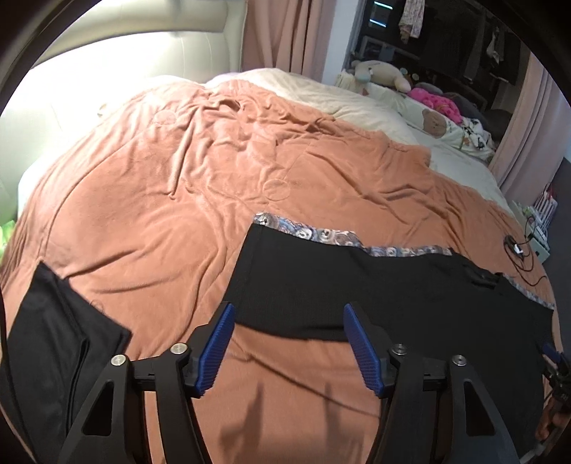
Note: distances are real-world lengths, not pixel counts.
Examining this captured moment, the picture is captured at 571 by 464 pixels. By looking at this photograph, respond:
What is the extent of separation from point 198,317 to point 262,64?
4.808 feet

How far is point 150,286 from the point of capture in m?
0.248

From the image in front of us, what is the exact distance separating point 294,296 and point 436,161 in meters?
0.871

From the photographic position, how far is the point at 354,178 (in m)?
0.444

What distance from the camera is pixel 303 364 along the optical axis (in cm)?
22.1

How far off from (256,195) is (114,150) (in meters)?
0.299

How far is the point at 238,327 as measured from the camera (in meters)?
0.240

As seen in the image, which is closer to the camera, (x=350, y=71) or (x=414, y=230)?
(x=414, y=230)

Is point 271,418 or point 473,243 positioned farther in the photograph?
point 473,243

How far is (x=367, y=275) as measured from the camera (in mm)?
314

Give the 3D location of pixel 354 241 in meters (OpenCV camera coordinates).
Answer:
(0.112, -0.010, 0.354)

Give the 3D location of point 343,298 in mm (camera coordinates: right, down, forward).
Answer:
(76, 68, 282)

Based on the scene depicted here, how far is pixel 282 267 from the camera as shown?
30.0 centimetres

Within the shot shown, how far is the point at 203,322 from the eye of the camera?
23.7cm

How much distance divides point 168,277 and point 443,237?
1.712ft

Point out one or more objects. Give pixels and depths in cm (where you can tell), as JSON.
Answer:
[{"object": "folded black garment", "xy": [53, 339]}, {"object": "orange blanket", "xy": [178, 185], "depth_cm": 36.0}, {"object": "patterned cloth", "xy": [321, 237], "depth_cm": 35.0}]

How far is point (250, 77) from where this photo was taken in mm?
705

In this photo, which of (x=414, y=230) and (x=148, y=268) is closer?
(x=148, y=268)
